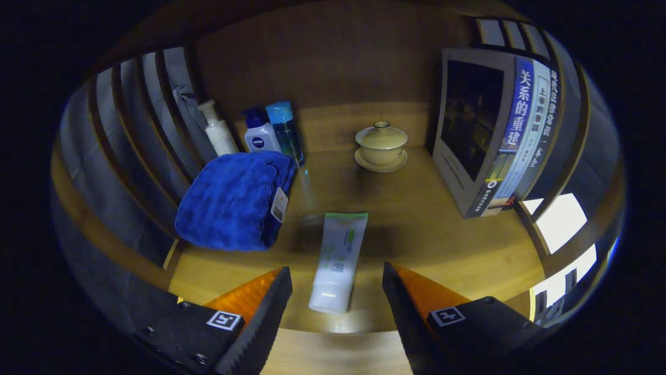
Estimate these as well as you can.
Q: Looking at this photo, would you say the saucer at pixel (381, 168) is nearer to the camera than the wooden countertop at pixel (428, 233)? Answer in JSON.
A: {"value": false}
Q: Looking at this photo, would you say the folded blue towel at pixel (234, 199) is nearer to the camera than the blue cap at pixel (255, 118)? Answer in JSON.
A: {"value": true}
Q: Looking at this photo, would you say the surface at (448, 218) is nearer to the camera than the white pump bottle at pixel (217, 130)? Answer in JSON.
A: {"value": true}
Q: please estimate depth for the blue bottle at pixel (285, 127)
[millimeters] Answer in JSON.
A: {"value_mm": 321}
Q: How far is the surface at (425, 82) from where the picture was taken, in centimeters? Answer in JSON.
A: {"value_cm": 29.6}
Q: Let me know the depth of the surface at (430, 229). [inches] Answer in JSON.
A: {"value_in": 9.5}
